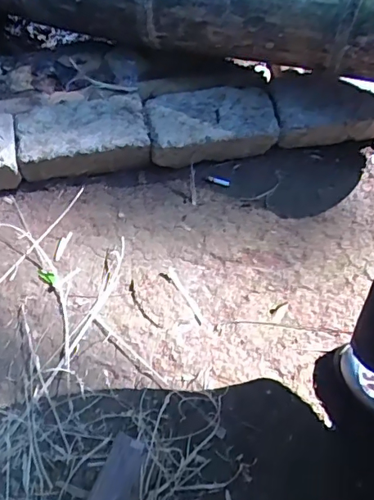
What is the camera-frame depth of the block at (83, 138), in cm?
80.5
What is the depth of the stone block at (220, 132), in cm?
80.6
